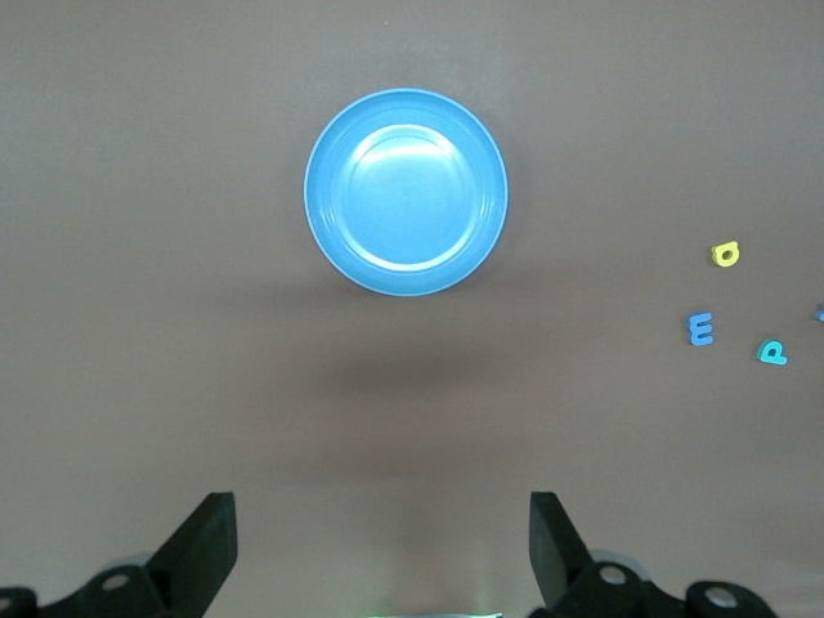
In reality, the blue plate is 19.7cm wide.
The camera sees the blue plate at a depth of 49.9cm.
